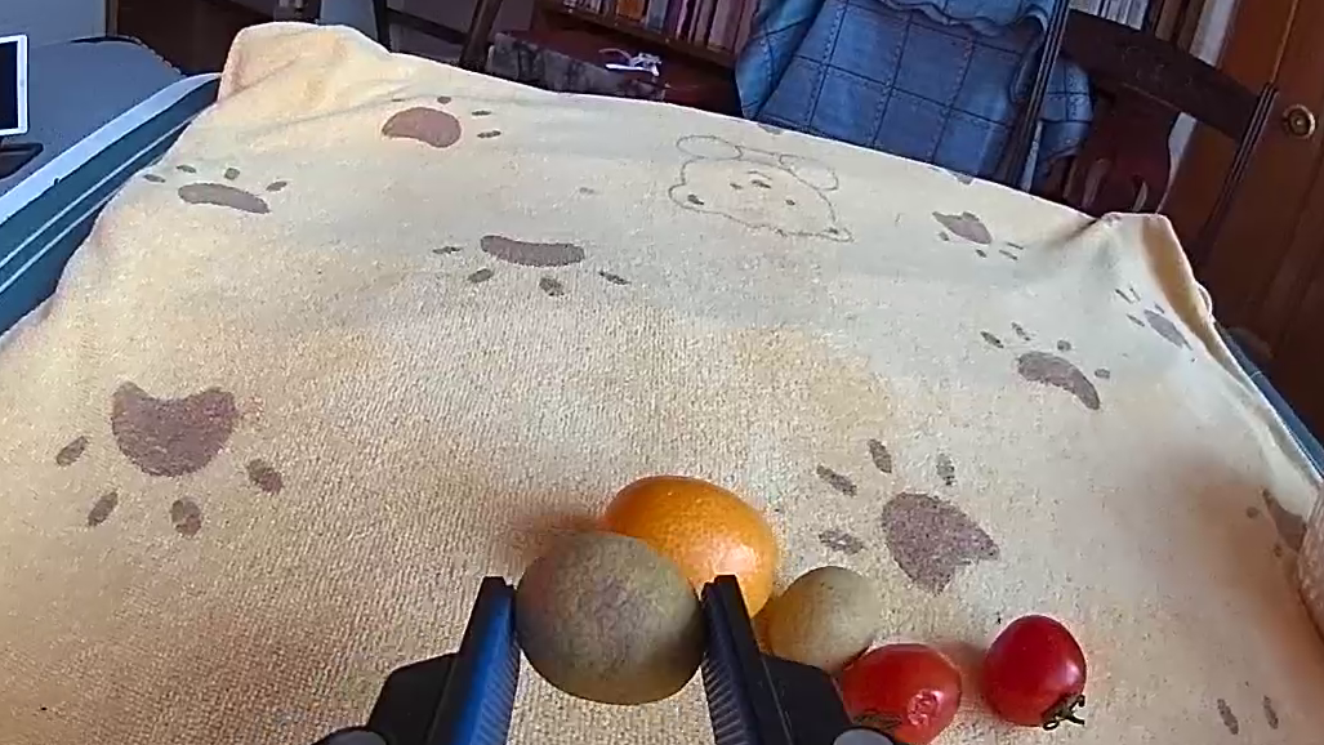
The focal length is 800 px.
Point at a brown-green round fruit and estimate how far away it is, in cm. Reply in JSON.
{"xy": [605, 614], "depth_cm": 10.9}
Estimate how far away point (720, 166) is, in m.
0.421
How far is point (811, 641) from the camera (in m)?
0.175
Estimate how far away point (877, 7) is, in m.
1.235
